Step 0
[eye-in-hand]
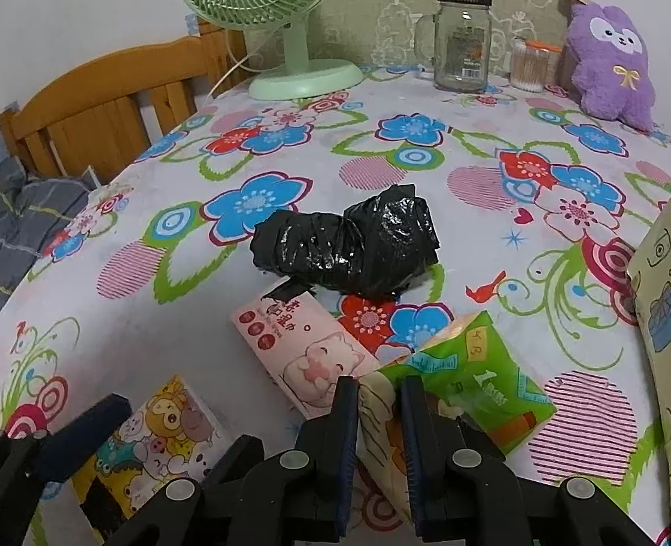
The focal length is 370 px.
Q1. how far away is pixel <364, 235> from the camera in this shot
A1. ~174 mm

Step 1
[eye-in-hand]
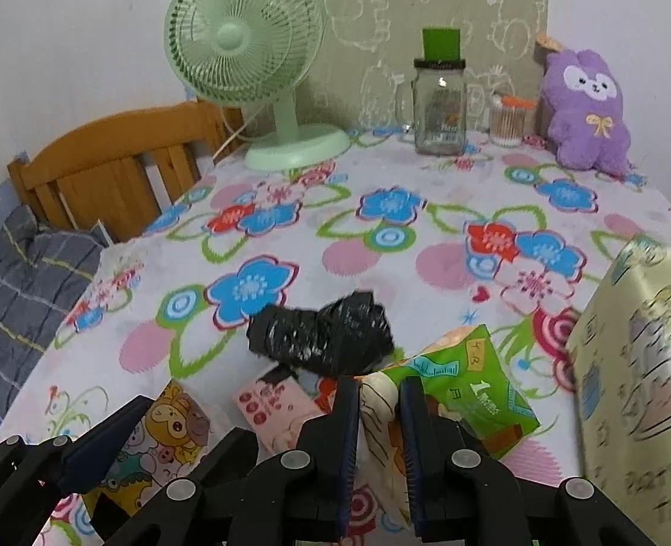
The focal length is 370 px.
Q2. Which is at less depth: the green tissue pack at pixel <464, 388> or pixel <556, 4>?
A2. the green tissue pack at pixel <464, 388>

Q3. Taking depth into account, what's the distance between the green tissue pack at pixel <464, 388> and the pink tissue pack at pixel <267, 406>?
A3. ~130 mm

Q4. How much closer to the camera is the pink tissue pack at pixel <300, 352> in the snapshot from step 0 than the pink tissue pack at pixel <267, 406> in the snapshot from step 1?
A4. 53 mm

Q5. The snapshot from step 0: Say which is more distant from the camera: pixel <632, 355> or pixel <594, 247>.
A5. pixel <594, 247>

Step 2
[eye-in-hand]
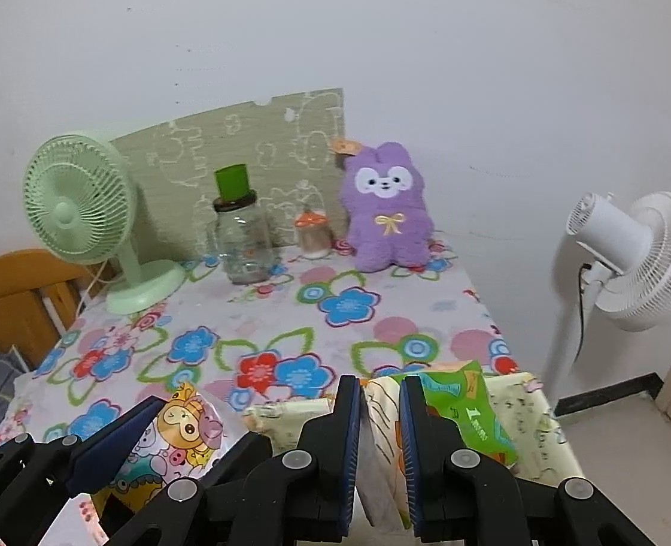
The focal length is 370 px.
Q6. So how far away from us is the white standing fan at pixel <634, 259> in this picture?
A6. ~506 mm

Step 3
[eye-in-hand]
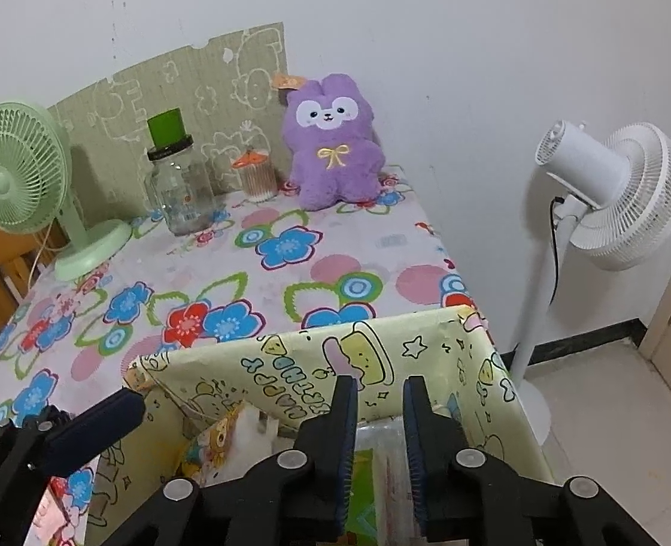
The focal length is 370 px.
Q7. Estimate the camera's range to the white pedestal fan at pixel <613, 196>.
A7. ~476 mm

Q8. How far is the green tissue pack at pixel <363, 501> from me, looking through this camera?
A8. ~148 mm

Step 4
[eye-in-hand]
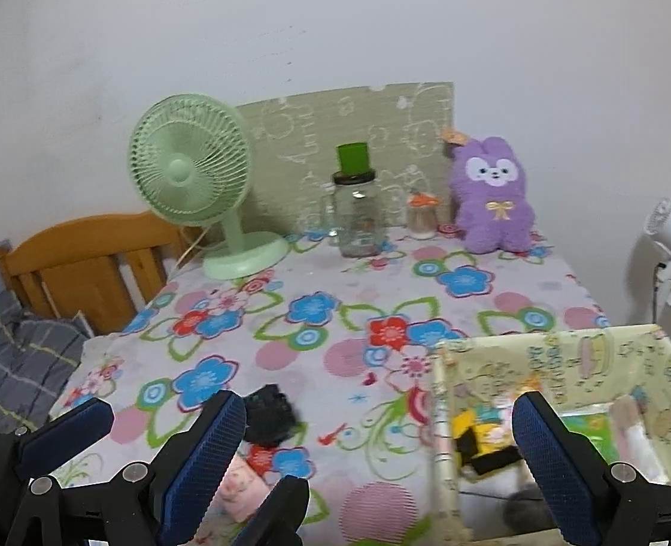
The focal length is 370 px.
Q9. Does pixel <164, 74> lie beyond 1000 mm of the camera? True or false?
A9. false

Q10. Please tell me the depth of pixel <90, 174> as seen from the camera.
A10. ~782 mm

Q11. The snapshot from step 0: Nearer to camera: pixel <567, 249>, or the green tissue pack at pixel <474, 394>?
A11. the green tissue pack at pixel <474, 394>

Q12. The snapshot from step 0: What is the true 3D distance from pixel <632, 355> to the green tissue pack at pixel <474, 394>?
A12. ~103 mm

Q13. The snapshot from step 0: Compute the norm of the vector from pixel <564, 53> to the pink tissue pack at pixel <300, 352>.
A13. ~605 mm

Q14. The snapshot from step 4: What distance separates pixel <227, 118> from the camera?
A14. ~489 mm

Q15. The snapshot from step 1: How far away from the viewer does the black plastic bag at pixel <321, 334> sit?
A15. ~230 mm

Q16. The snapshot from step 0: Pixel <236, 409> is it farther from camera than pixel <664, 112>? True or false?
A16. false

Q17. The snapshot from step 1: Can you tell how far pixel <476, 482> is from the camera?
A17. ~65 mm

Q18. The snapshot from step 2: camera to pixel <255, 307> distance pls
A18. ~535 mm

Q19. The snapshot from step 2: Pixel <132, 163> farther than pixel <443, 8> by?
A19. ~137 mm

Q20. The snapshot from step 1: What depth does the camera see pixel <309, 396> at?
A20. ~225 mm

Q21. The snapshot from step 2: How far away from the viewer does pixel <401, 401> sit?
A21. ~109 mm

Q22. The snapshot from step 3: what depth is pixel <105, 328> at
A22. ~386 mm

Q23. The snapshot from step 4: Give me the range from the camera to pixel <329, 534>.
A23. ~224 mm

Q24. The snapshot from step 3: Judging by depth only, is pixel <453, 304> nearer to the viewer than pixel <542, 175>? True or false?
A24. true

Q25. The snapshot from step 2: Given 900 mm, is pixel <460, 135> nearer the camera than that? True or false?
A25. true

